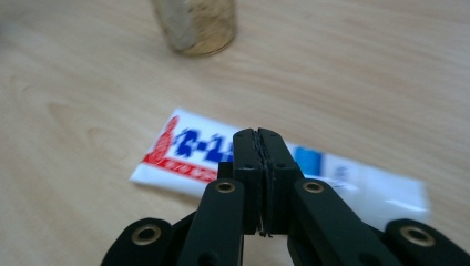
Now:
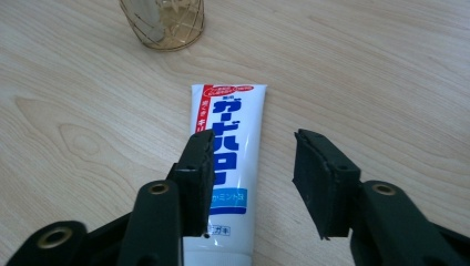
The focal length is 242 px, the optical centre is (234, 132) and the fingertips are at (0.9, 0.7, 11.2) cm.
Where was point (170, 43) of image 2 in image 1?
[200, 49]
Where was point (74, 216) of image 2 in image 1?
[99, 225]
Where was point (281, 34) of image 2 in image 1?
[316, 38]
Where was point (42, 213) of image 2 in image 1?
[67, 220]
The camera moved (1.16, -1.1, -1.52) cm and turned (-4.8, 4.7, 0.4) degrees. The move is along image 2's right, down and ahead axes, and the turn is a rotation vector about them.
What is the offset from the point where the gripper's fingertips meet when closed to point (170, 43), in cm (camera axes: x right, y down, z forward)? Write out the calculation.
In image 1: (200, 49)
Lens distortion: small
With the camera's turn undone = (200, 49) rotated by (4.8, -4.7, -0.4) degrees = (177, 24)
Disparity in y = 24 - 43 = -19 px
Pixels from centre = 24 - 132 = -108 px
Depth = (focal length * move down - pixels from centre * move ahead) / disparity = (242 * (-1.1) - (-108) * (-1.52)) / (-19) = (-266.2 - 164.16) / (-19) = -430.36 / (-19) = 22.7 cm
Right of the camera: about -6.1 cm
Down from the camera: about -8.4 cm
From the fingertips = (right, down, depth) - fingertips = (-6.1, -8.4, 22.7) - (0.9, 0.7, 11.2) = (-7.0, -9.1, 11.5) cm
Would closing now pinch that exact spot? no
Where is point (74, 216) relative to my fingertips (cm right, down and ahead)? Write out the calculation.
In image 1: (99, 225)
Lens distortion: small
With the camera's turn undone = (99, 225) rotated by (4.8, -4.7, -0.4) degrees = (77, 207)
Disparity in y = 207 - 216 = -9 px, too small to triangulate
Depth by eye: about 15.9 cm
Right of the camera = (x - centre x) * depth / focal length = (74 - 234) * 15.9 / 242 = -10.5 cm
Down from the camera = (y - centre y) * depth / focal length = (216 - 132) * 15.9 / 242 = 5.5 cm
From the fingertips = (right, down, depth) - fingertips = (-10.5, 5.5, 15.9) - (0.9, 0.7, 11.2) = (-11.4, 4.8, 4.7) cm
Would closing now pinch that exact spot? no
